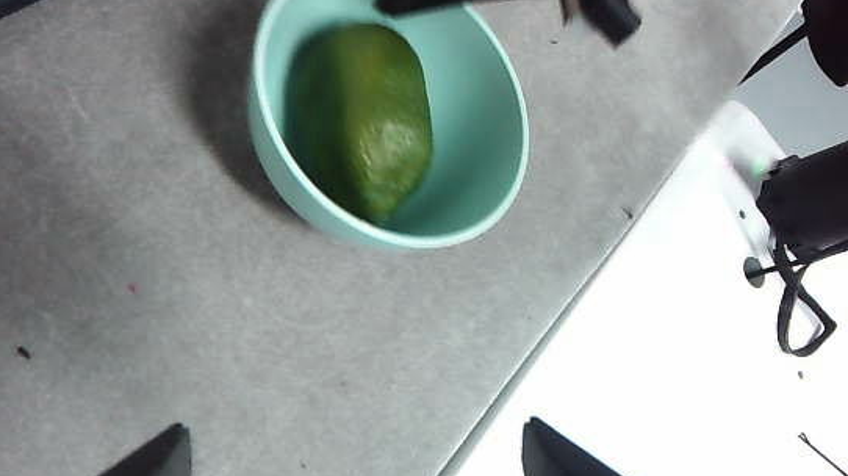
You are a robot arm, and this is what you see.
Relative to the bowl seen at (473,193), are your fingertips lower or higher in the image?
lower
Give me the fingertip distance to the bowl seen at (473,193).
about 20.9 cm
